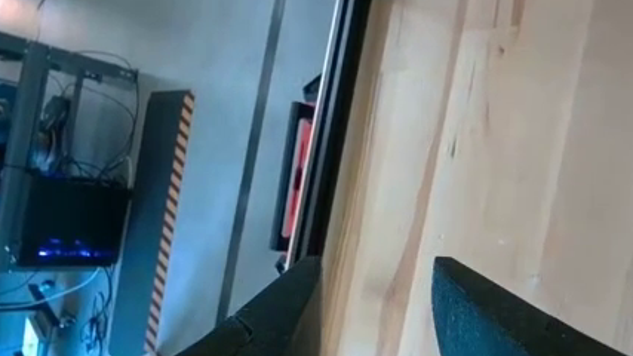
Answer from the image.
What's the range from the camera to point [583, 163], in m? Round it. 0.28 meters or so.
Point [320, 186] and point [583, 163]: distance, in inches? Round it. My estimate is 8 inches.
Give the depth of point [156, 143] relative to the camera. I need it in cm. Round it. Approximately 261 centimeters.
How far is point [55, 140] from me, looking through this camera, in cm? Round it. Roughly 286 centimeters from the viewpoint.
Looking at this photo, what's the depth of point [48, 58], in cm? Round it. Somewhere near 280 centimeters.
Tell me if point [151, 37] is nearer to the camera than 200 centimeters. No
